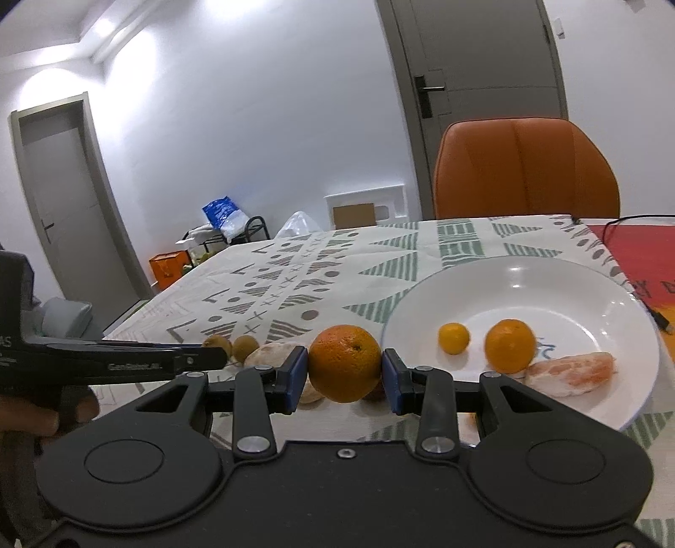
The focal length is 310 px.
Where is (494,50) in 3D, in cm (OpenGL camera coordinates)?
(75.0, 115.7, -115.7)

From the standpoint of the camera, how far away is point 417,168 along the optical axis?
63.02 inches

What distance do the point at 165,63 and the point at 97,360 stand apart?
2492 mm

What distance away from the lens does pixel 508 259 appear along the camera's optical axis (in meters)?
0.27

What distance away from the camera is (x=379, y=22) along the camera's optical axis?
1.25 meters

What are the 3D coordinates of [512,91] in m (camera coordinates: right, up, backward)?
(0.848, 0.953, -1.235)

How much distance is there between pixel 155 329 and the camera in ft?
1.24

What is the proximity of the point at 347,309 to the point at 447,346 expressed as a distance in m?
0.13

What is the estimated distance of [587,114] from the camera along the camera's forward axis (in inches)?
38.18

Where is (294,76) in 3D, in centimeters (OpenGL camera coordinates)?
(-29.7, 115.2, -152.1)

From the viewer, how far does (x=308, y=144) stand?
5.614 feet

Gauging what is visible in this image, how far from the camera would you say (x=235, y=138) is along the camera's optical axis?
1.80 m

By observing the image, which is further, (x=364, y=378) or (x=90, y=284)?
(x=90, y=284)

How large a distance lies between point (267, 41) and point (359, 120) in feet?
2.55

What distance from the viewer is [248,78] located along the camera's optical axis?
5.180 feet

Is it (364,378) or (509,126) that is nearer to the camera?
(364,378)

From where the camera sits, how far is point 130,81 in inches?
68.08

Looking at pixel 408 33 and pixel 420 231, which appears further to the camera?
pixel 408 33

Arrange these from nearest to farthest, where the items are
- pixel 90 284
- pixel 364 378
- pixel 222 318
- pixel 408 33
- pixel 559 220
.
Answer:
pixel 364 378 < pixel 222 318 < pixel 559 220 < pixel 408 33 < pixel 90 284

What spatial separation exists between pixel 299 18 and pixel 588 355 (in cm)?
196.6

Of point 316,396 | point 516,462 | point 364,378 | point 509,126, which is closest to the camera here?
point 516,462

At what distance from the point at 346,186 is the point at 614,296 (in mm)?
1686

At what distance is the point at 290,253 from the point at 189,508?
1.635 ft
